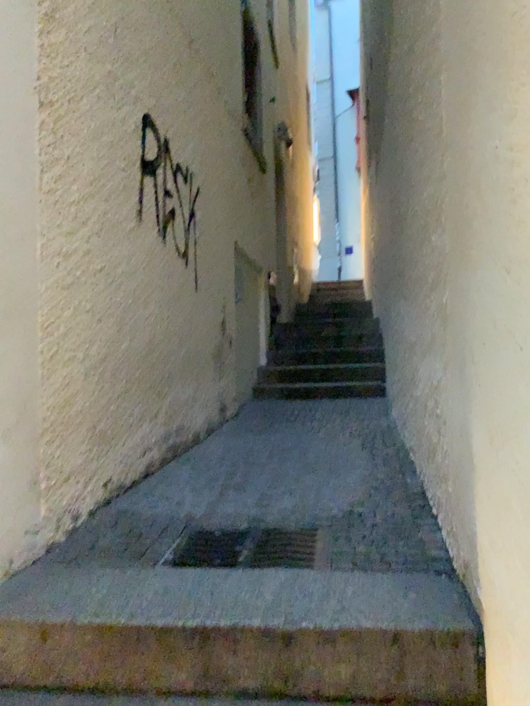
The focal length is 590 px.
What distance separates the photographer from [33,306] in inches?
73.9

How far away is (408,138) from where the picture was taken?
2.64m

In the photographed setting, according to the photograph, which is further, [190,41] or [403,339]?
[190,41]

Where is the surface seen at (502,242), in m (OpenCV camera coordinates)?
(0.41, -0.18, 1.00)

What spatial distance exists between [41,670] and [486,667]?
1.01 m

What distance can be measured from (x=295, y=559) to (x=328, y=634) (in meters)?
0.52

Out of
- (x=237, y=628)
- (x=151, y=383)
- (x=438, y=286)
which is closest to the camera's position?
(x=237, y=628)

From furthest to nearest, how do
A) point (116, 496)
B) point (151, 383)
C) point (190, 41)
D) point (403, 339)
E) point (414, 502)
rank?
1. point (190, 41)
2. point (403, 339)
3. point (151, 383)
4. point (116, 496)
5. point (414, 502)

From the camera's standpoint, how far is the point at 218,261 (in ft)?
15.2

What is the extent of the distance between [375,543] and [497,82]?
57.5 inches

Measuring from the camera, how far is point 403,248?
3.35 meters

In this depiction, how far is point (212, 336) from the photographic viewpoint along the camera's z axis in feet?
14.5

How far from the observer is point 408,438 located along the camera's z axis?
3.25 m

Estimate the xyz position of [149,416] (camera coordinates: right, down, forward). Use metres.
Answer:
(-0.59, 0.36, 3.00)

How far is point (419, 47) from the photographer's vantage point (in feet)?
7.11

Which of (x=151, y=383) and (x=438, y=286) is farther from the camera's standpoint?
(x=151, y=383)

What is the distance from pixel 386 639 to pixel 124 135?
91.5 inches

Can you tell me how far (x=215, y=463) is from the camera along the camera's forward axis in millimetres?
3242

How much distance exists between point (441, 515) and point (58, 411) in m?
1.35

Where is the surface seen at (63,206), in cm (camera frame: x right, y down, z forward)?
(-73, -50, 213)

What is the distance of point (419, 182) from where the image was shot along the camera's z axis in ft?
7.41

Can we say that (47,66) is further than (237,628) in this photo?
Yes

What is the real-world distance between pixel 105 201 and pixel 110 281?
1.11ft
